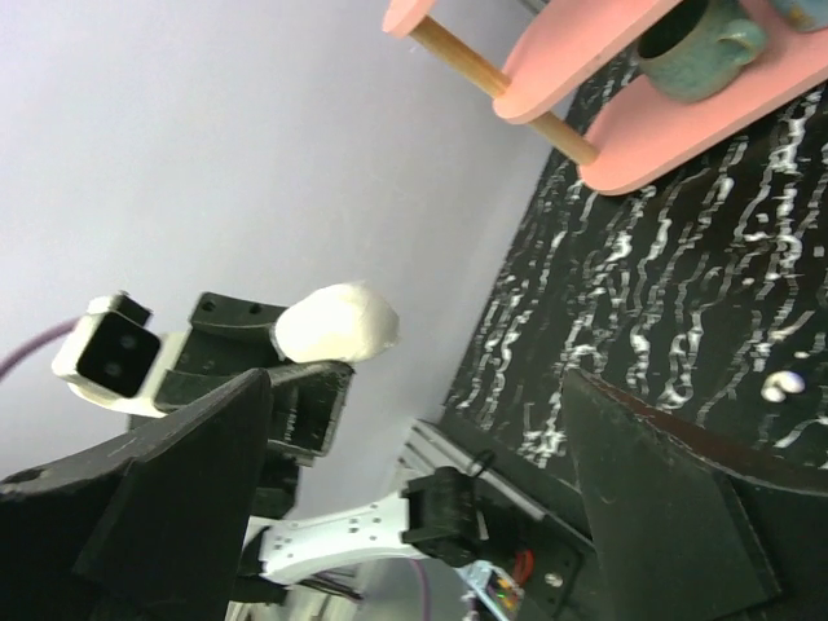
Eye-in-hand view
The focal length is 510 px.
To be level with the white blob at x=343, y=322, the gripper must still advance 5.3 centimetres.
